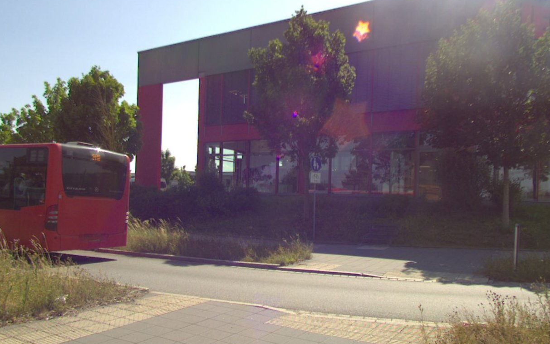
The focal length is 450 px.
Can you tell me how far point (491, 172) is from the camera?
19.7 metres

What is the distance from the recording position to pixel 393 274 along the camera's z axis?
33.8ft

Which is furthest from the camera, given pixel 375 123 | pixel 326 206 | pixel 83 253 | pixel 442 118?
pixel 375 123

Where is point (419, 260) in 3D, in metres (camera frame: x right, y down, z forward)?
(3.98, 2.37, 12.59)

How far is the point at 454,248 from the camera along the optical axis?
592 inches

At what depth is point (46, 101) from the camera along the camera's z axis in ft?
93.9

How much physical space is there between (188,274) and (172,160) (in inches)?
1874

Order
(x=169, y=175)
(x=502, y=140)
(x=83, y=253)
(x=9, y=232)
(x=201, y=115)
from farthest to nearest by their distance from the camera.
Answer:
(x=169, y=175), (x=201, y=115), (x=502, y=140), (x=9, y=232), (x=83, y=253)

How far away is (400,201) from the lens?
72.8 ft

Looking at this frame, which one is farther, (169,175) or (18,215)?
(169,175)

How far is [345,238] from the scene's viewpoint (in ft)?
55.9

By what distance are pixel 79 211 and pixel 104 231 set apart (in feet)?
2.81

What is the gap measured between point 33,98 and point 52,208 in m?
21.1

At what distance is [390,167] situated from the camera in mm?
25740

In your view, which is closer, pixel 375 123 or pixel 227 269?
pixel 227 269

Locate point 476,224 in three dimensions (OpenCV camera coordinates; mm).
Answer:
(7942, 2017, 18200)

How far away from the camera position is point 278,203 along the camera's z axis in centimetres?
2455

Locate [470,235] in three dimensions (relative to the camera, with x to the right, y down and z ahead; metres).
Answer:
(7.00, 2.24, 16.48)

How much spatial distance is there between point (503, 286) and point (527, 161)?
28.2ft

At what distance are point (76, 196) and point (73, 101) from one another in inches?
671

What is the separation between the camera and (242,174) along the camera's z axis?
30330mm

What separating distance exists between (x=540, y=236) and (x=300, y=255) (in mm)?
9450
